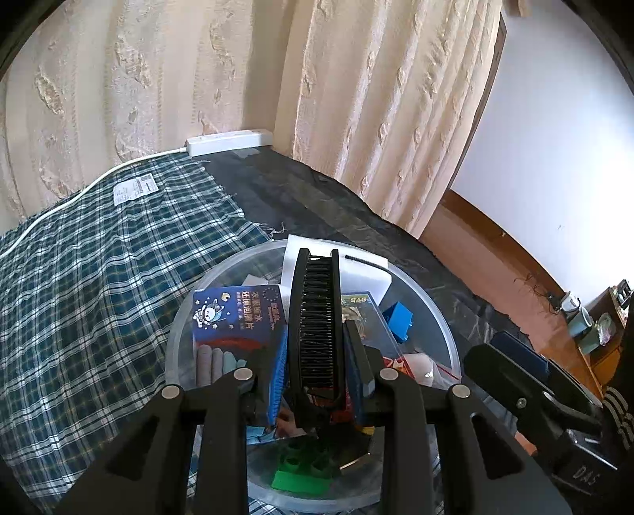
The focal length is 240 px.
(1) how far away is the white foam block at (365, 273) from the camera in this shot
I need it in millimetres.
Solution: 180 millimetres
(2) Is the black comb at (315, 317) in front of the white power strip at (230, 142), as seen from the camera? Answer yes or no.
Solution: yes
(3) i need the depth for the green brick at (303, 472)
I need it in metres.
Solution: 0.099 metres
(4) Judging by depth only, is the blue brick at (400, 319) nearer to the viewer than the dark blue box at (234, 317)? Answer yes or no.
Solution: no
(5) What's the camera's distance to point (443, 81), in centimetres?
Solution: 66.8 centimetres
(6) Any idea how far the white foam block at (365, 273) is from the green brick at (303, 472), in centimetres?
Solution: 14.4 centimetres
